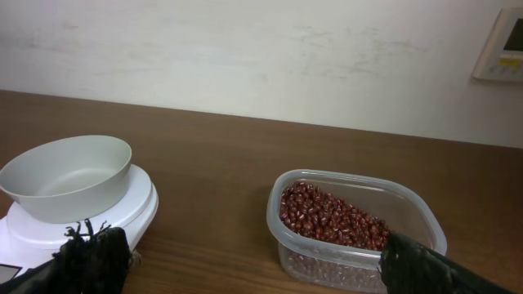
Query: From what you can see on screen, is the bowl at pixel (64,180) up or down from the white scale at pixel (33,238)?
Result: up
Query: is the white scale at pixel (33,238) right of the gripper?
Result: no
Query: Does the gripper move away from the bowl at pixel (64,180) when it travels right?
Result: yes
